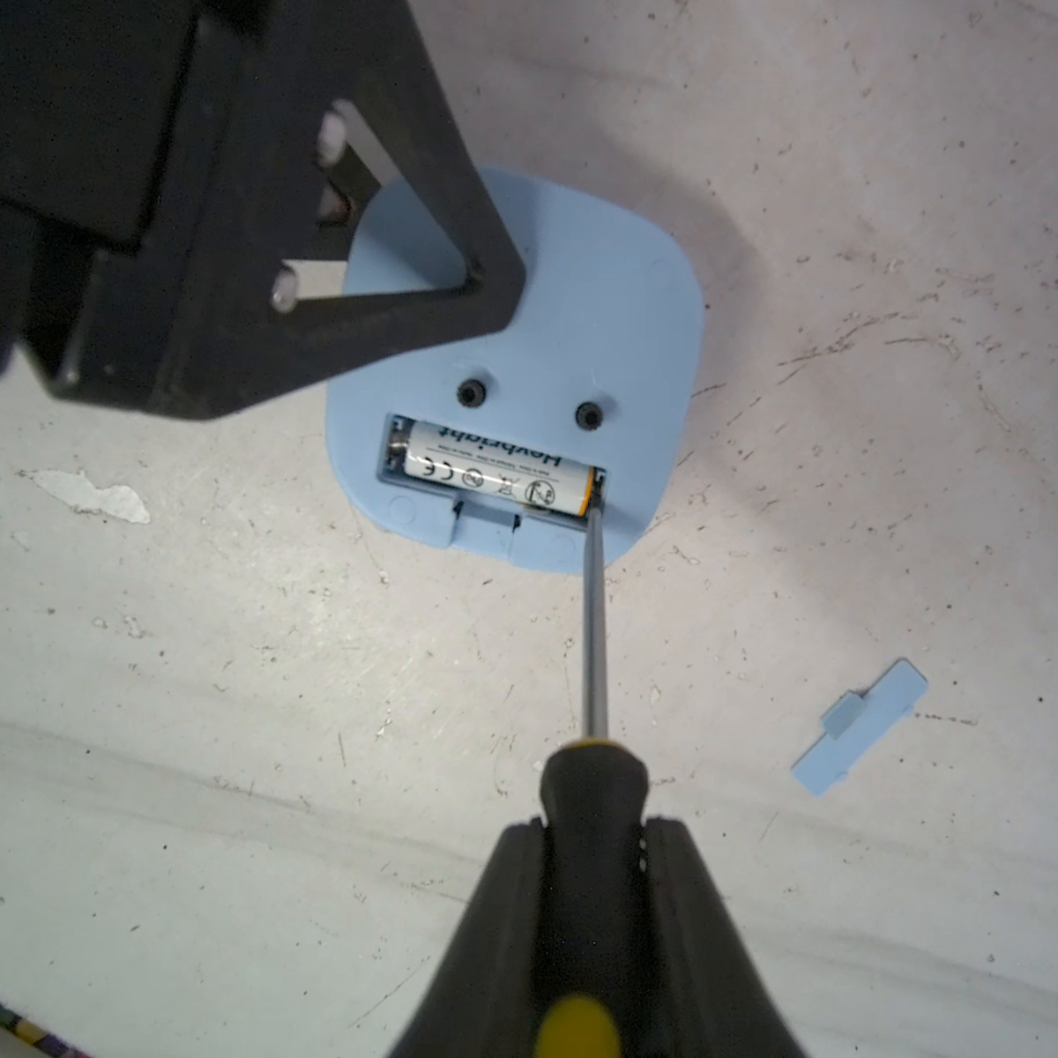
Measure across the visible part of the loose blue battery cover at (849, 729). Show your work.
True size: about 5.8 cm
Opposite edges: (798, 781), (913, 667)
Size in pixels = sqrt((913 - 798)^2 + (781 - 667)^2) = 162 px
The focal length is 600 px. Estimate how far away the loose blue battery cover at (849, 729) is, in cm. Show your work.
Depth = focal length * true size / size in pixels = 600 * 5.8 / 162 = 21.5 cm
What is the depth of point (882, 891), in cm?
24.0
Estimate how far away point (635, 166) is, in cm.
17.5
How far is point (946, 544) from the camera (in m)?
0.210
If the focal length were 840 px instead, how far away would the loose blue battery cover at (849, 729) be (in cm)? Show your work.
Depth = focal length * true size / size in pixels = 840 * 5.8 / 162 = 30.1 cm
